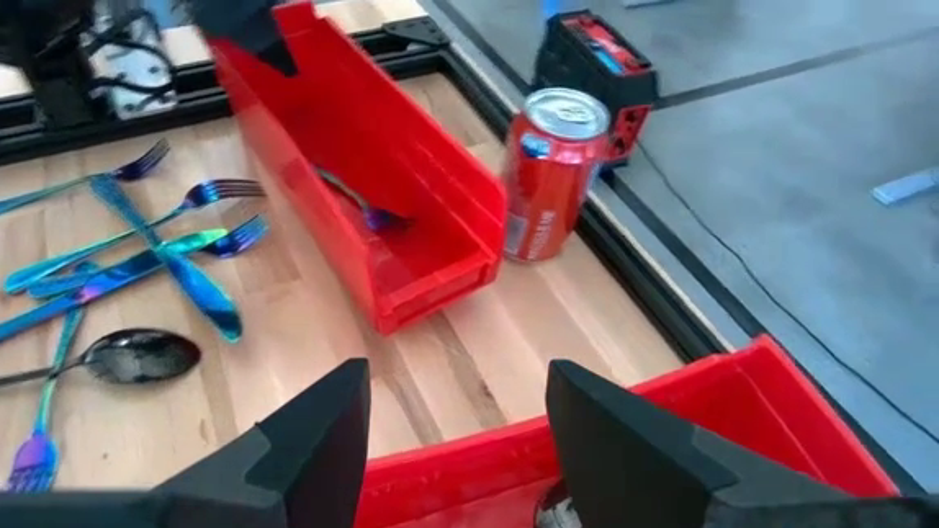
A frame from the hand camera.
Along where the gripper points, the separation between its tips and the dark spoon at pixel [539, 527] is 0.14m.
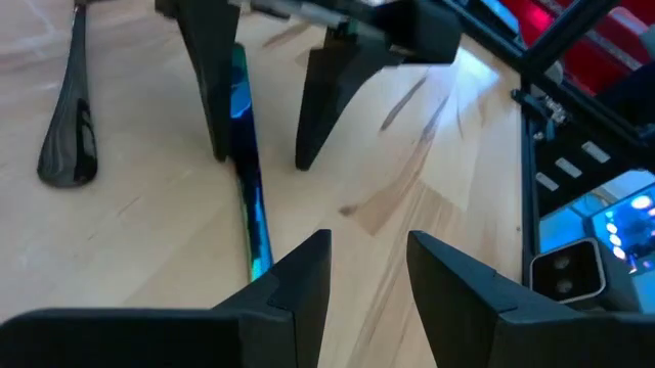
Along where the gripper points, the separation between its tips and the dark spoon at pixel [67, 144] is 0.04m.
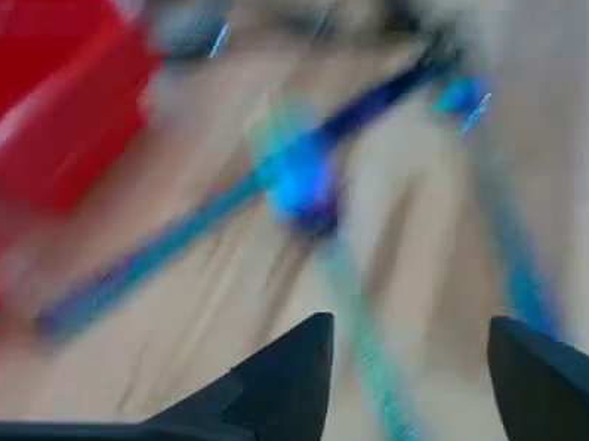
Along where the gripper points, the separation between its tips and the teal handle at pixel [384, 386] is 0.04m.
